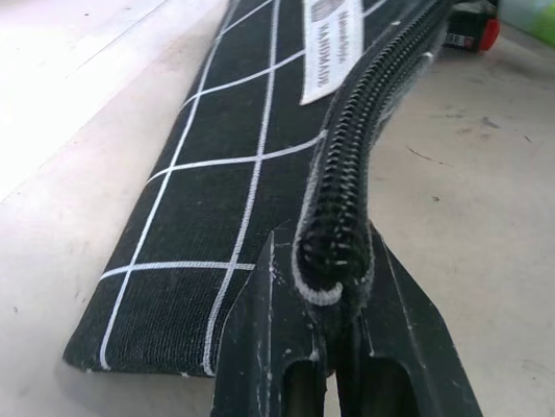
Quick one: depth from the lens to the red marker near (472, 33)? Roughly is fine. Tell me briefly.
Depth: 20 cm.
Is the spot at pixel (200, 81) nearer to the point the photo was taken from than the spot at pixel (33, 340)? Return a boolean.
false
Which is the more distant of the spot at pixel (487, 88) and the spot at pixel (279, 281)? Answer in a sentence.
That would be the spot at pixel (487, 88).
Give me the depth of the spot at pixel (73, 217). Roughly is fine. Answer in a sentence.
The depth is 16 cm.
